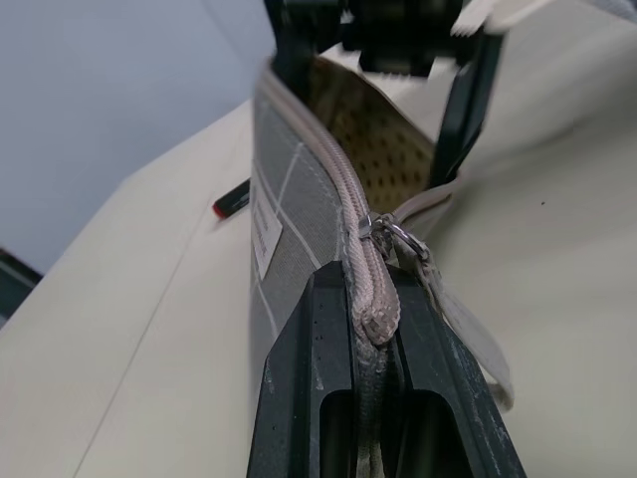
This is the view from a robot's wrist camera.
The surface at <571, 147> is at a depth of 7.3 inches.
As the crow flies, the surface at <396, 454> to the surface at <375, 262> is 1.3 inches.
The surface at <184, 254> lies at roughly 14.8 inches from the camera.
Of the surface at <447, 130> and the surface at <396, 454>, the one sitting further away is the surface at <447, 130>.
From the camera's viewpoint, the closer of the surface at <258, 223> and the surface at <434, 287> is the surface at <434, 287>.
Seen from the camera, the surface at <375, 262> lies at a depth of 3.1 inches.
